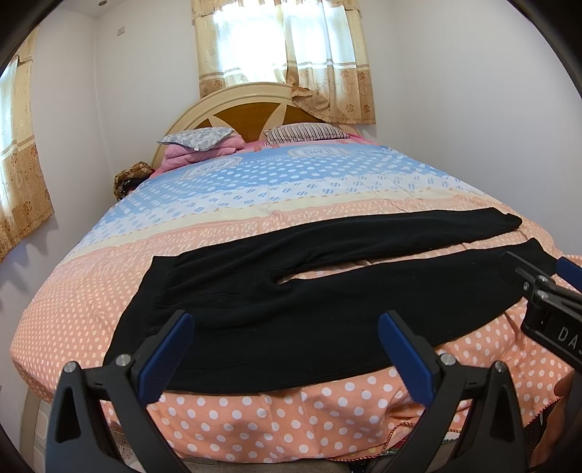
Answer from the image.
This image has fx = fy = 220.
**Question:** The bed at (291, 418) from point (175, 262), distance?
**Answer:** 13.1 inches.

**Question:** Of the wooden headboard at (255, 113) and the bed at (291, 418), which is a longer way from the camera?
**Answer:** The wooden headboard.

**Question:** How distant is point (143, 273) from point (468, 173)?
**Answer:** 74.9 inches.

**Question:** How far off is point (176, 69) from whoever took this picture?
**Answer:** 51.9 inches.

